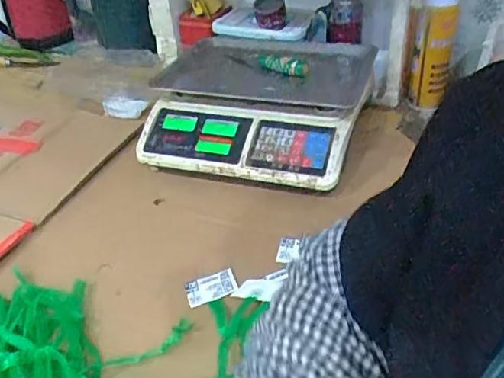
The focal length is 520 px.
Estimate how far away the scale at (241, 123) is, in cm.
88.8
